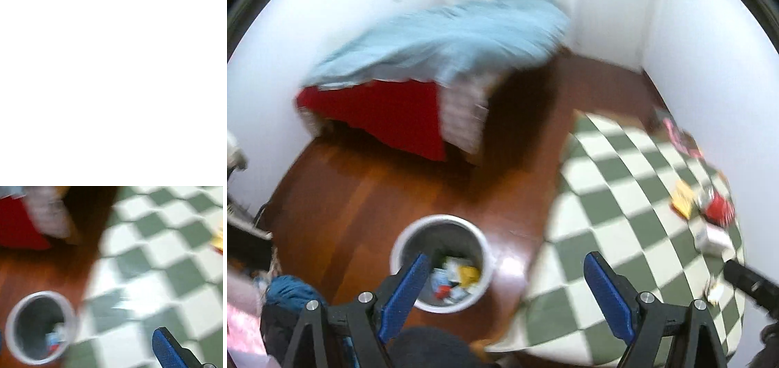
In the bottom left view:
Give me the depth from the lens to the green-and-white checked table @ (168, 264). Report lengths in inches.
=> 13.8 inches.
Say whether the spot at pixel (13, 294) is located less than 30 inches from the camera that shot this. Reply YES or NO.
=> NO.
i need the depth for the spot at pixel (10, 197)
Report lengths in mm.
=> 677 millimetres.
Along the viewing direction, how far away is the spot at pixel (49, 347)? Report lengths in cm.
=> 68.4 centimetres.
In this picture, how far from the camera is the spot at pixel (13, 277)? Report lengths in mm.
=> 1059 millimetres.
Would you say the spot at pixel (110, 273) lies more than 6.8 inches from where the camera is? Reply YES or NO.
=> YES.
